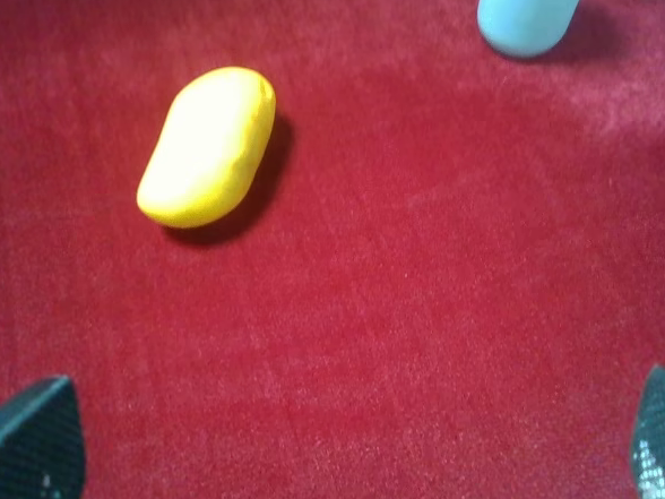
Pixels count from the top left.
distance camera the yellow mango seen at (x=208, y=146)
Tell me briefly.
About 409 mm from the camera.

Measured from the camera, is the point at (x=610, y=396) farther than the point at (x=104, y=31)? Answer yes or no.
No.

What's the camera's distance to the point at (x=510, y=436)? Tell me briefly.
Around 379 mm.

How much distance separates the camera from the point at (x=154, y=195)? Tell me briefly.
Depth: 405 mm.

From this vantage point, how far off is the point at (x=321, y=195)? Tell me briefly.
The camera is 455 mm from the point at (x=321, y=195).

